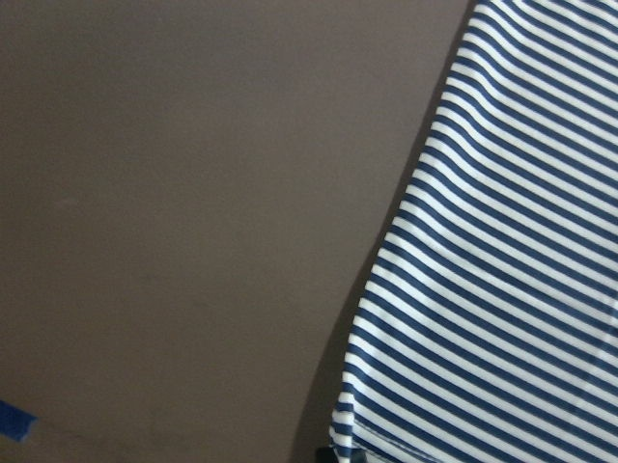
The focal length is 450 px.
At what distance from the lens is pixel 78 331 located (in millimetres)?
171

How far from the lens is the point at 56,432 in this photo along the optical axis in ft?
0.546

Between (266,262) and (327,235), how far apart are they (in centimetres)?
2.6

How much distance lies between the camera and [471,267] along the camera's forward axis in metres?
0.179

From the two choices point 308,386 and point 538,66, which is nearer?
point 308,386

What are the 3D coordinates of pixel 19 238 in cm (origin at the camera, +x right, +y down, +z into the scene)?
(-11.1, 0.2, 17.2)

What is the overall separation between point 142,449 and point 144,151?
4.46 inches

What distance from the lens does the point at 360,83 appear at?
18.0cm

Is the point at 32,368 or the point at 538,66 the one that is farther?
the point at 538,66

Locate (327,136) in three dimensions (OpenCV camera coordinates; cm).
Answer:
(0.7, -3.9, 17.8)

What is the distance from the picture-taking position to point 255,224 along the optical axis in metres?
0.174

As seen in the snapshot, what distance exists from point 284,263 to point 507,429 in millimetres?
107

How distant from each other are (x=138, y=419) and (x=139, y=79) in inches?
5.22

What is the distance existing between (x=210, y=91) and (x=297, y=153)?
0.044 meters

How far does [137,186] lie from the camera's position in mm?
177

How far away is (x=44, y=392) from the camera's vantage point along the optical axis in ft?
0.550

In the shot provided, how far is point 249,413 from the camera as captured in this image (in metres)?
0.168

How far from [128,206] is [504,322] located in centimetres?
15.4

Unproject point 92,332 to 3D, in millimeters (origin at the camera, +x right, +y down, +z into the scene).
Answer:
(-83, 37, 171)

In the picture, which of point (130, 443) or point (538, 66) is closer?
point (130, 443)

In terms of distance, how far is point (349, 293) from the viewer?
17.4 cm
